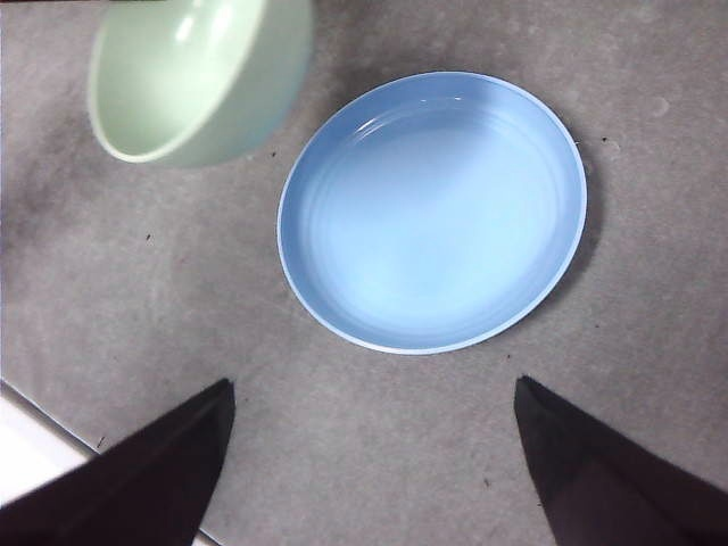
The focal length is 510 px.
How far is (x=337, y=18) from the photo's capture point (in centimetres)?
44.7

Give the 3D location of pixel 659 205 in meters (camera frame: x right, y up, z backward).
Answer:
(0.174, 0.040, -0.314)

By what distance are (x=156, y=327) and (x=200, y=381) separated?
0.200ft

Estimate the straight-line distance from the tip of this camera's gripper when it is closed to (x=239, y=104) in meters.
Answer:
0.170

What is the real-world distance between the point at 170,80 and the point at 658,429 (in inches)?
13.75

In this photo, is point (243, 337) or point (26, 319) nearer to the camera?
point (243, 337)

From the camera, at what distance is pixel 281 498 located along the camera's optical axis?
1.032ft

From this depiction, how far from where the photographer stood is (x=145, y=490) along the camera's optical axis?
3.32 inches

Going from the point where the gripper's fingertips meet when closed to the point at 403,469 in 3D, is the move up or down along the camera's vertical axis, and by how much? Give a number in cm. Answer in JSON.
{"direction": "down", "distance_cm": 8.6}

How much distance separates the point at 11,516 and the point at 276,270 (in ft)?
1.008

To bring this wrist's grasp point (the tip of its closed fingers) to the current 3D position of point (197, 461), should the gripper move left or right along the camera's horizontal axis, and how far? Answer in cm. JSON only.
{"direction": "left", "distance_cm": 3.6}

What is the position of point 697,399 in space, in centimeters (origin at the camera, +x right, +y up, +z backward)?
(17.1, -6.8, -27.2)

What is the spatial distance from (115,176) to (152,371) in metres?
0.188

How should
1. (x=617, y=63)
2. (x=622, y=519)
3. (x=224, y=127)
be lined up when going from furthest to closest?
(x=617, y=63) > (x=224, y=127) > (x=622, y=519)

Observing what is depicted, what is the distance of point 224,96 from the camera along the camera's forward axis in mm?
232

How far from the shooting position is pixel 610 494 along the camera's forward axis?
0.267 feet

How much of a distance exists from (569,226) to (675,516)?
0.256 meters

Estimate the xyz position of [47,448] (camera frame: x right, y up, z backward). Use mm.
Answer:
(-237, -129, -374)

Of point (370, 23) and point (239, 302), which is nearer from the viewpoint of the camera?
point (239, 302)

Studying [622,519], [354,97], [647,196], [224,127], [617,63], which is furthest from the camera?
[354,97]

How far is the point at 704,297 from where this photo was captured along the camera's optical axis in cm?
28.8

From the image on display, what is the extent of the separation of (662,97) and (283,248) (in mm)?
270

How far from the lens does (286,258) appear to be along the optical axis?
346 mm

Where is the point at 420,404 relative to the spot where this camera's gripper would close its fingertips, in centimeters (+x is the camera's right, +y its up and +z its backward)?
(2.8, -5.1, -18.9)

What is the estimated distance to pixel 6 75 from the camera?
21.97 inches

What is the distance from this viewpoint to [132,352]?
0.383 meters

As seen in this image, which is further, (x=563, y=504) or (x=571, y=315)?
(x=571, y=315)
